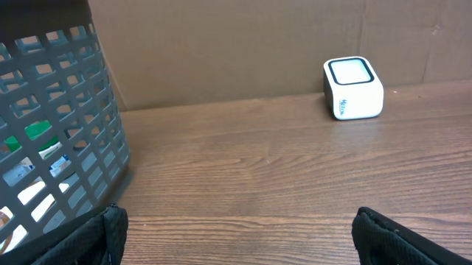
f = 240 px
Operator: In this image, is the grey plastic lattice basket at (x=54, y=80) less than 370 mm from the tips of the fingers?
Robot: Yes.
